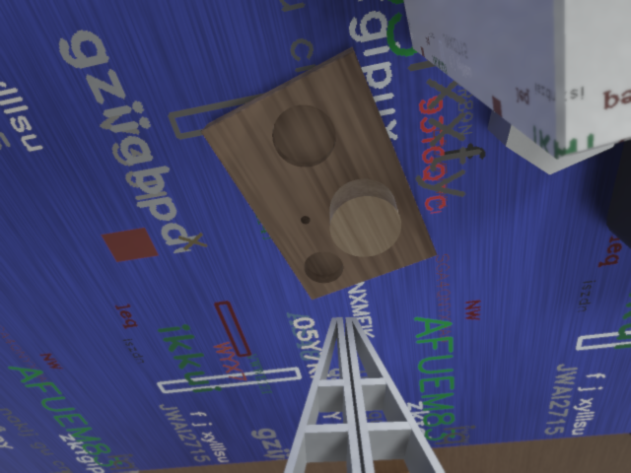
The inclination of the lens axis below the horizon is 57 degrees.
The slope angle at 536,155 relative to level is 0 degrees.
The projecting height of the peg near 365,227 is 0.016 m.
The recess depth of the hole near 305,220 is 0.004 m.
